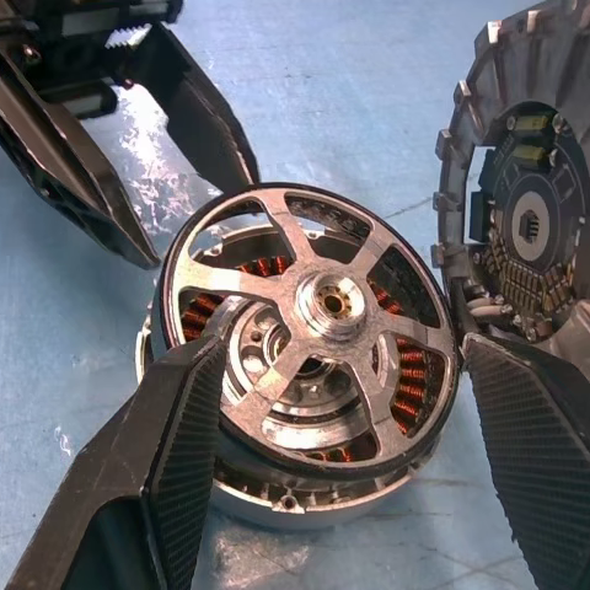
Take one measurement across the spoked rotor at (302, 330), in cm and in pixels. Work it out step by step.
Real span ≈ 9.1 cm
Edges: (250, 186), (367, 507)
Span in pixels = √((367 - 250)² + (507 - 186)²) = 342 px
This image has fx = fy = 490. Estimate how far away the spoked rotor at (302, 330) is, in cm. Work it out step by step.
Distance from the camera = focal length × real span / span in pixels = 490 × 9.1 / 342 = 13.0 cm
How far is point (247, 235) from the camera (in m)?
0.139
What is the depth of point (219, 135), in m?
0.163
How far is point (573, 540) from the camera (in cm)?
6.6
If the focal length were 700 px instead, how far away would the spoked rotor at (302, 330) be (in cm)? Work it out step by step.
Distance from the camera = focal length × real span / span in pixels = 700 × 9.1 / 342 = 18.6 cm
